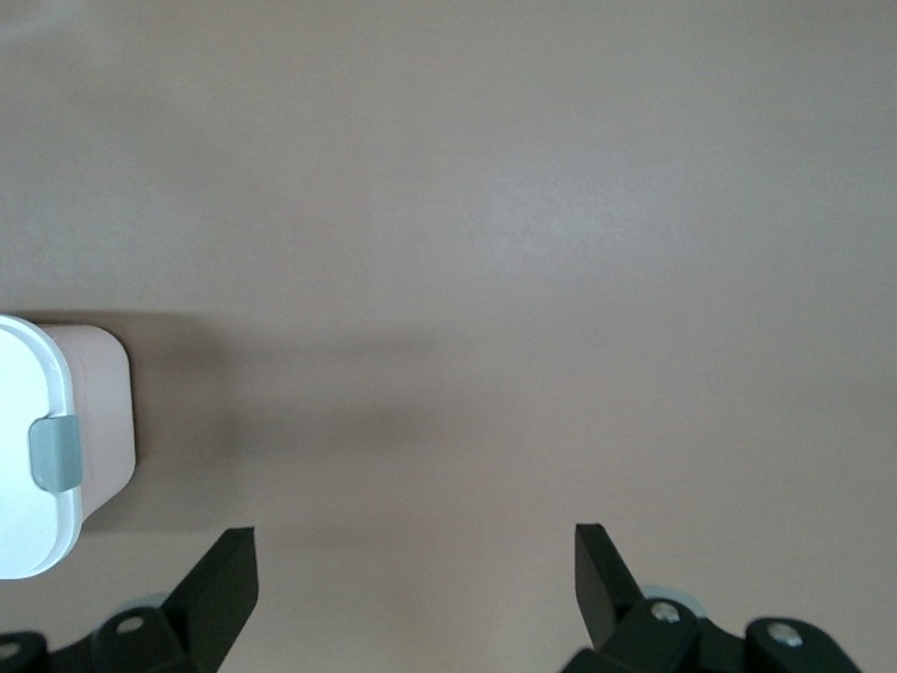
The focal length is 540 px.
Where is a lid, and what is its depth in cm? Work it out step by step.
Location: (38, 424)
Edge pixels: (40, 330), (40, 571)
Size in pixels = 571 - 330 = 241 px
Real size ≈ 21.8 cm
Distance from the camera = focal length · real size / size in pixels = 540 · 21.8 / 241 = 48.8 cm
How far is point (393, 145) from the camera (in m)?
0.564
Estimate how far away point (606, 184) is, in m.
0.564
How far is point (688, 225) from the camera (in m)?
0.567
